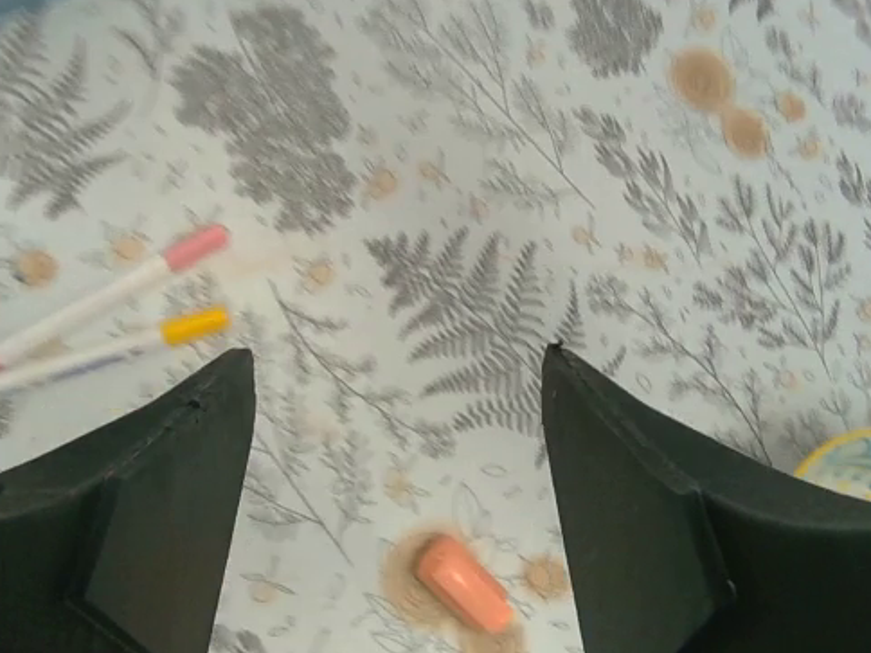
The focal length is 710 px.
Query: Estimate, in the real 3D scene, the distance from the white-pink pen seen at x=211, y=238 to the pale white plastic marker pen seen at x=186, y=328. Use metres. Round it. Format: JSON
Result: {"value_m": 0.05}
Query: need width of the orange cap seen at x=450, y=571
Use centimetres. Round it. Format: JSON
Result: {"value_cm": 2}
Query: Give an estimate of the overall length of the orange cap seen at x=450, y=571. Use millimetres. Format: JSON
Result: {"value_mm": 49}
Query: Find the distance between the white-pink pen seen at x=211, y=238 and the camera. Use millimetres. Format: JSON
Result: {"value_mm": 344}
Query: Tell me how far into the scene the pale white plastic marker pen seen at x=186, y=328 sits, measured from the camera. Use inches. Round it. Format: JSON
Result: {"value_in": 13}
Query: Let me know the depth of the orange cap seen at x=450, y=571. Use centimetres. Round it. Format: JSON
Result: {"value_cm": 31}
